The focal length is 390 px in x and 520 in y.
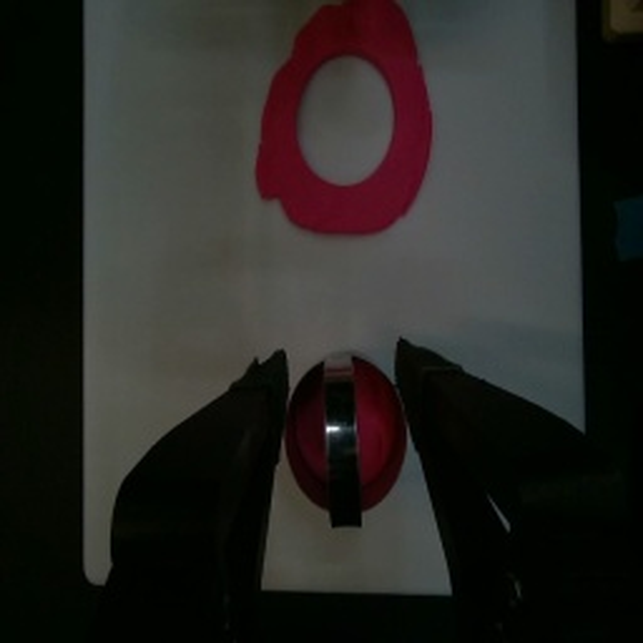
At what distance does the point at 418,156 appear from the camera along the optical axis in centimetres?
21.6

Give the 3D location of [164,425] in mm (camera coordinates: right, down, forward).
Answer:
(-89, 45, 226)

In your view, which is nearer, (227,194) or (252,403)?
(252,403)

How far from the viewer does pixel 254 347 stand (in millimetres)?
226

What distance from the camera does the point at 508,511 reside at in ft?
0.242

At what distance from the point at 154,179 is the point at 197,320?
0.067m

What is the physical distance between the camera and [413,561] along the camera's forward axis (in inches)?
8.23

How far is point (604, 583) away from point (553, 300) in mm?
172

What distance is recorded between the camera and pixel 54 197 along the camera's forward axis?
0.772 ft

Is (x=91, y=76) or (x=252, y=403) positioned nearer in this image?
(x=252, y=403)

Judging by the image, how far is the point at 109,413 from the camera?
226 millimetres

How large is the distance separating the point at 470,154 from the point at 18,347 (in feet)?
0.909

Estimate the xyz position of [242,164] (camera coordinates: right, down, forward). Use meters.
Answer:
(-0.044, -0.068, 0.226)

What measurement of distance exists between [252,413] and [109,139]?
0.197 m

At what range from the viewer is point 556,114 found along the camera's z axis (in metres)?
0.215

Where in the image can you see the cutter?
(342,448)

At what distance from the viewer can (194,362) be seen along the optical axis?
0.227 metres
